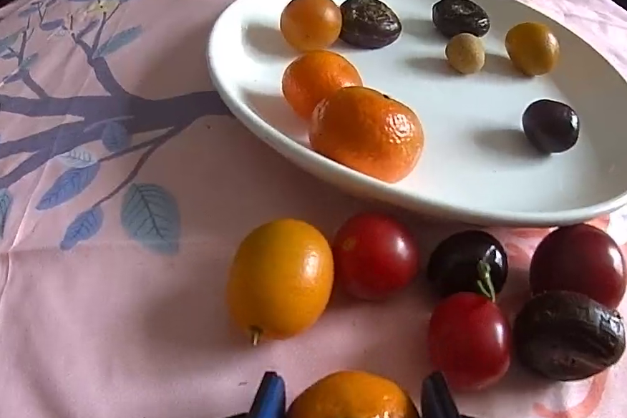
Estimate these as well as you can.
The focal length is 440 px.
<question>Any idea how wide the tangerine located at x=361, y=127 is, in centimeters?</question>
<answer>That'd be about 4.3 cm.</answer>
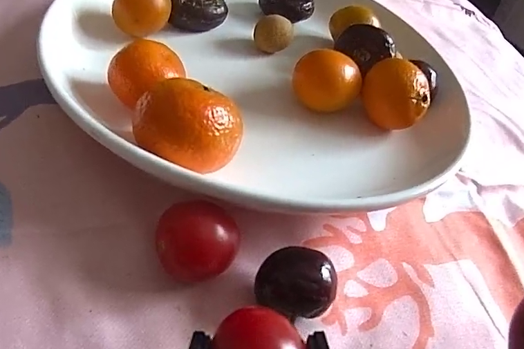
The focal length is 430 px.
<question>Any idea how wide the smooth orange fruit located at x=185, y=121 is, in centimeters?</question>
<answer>That'd be about 4.4 cm.</answer>
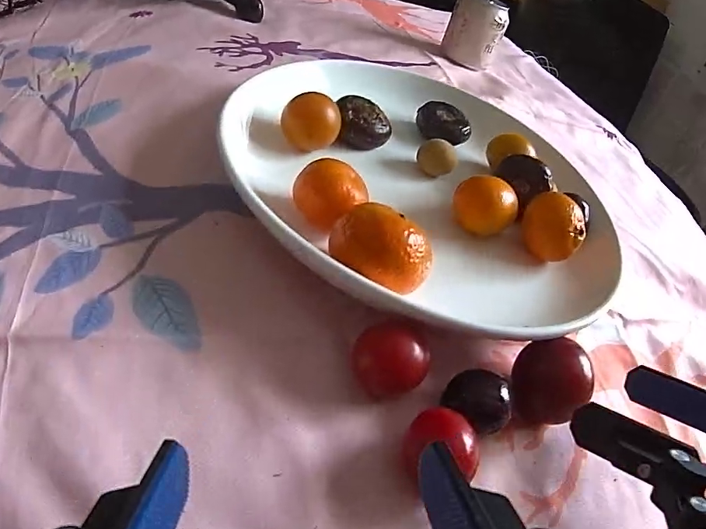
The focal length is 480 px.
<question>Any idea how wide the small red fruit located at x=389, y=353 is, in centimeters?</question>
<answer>That'd be about 3.0 cm.</answer>
